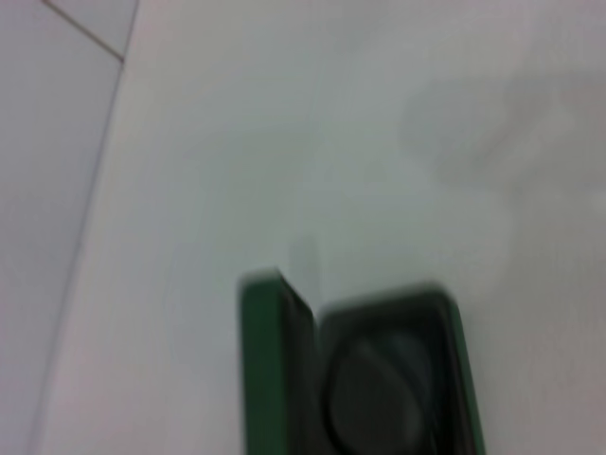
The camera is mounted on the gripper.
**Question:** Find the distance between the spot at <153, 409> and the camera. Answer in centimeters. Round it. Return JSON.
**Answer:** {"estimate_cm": 32}

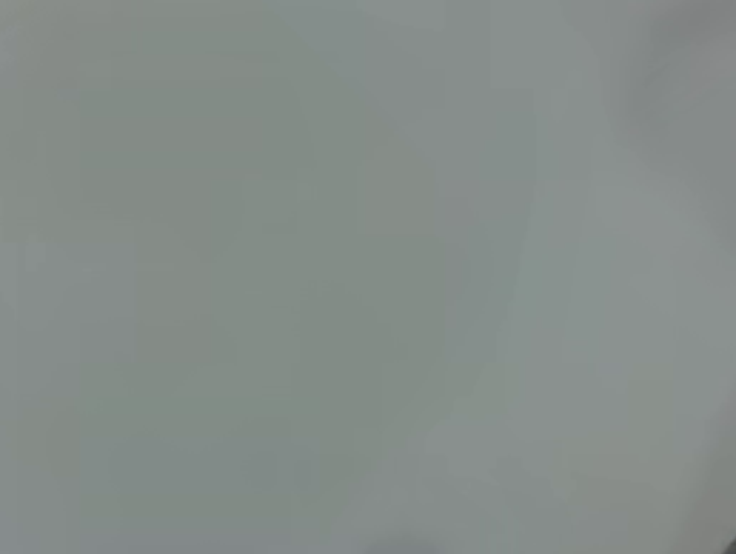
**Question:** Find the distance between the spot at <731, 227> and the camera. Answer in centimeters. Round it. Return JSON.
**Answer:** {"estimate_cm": 33}

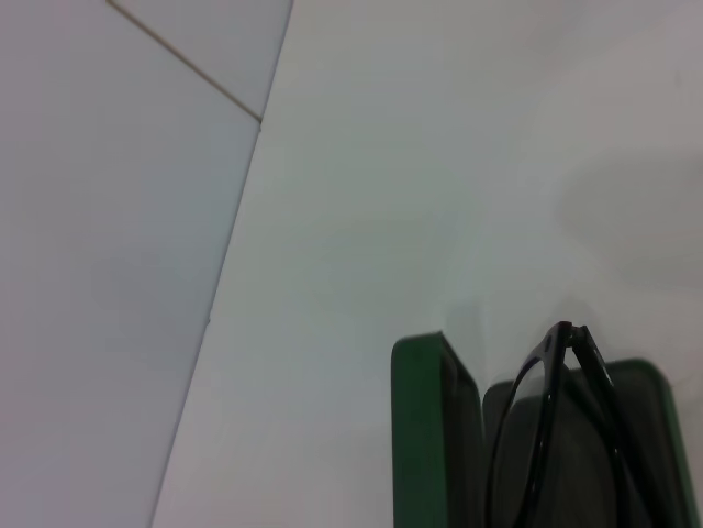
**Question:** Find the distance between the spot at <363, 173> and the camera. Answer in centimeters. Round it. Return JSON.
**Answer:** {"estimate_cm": 37}

